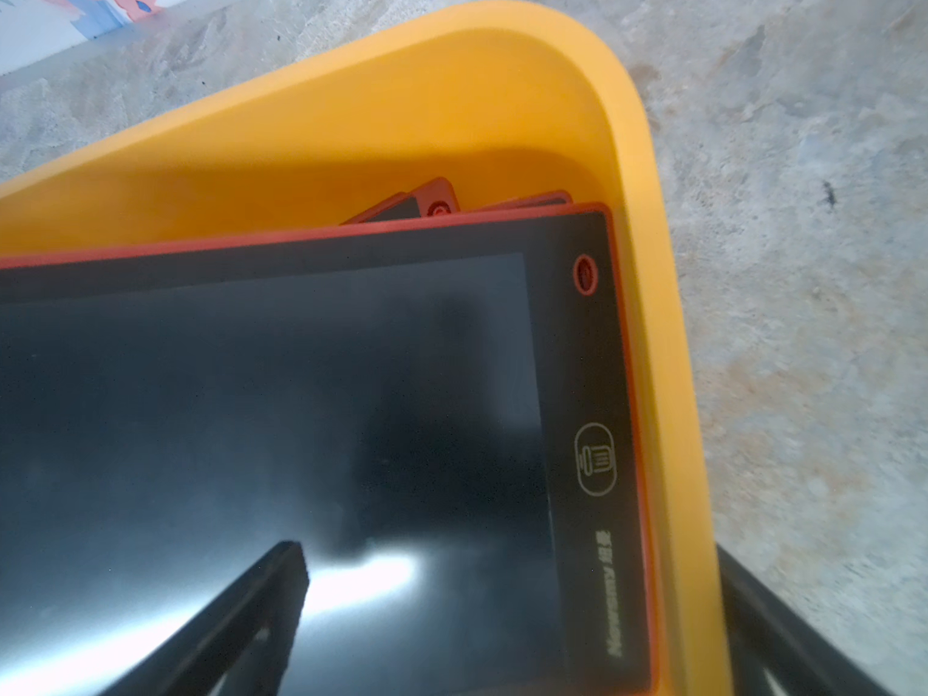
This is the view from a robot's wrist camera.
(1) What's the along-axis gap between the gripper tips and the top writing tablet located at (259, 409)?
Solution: ~21 millimeters
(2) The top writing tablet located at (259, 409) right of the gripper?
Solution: No
